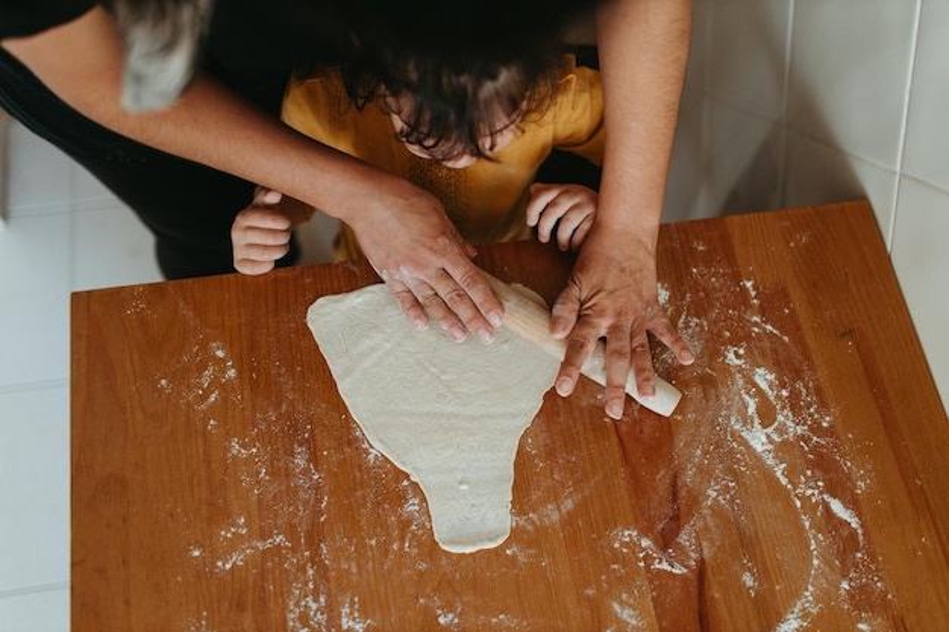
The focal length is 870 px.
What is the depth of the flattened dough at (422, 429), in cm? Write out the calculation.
Opposite edges: (305, 313), (543, 401)
Actual size ≈ 25.2 cm
Apparent size = √((543 − 305)² + (401 − 313)²) = 254 px
Depth = focal length × actual size / apparent size = 870 × 25.2 / 254 = 86.3 cm
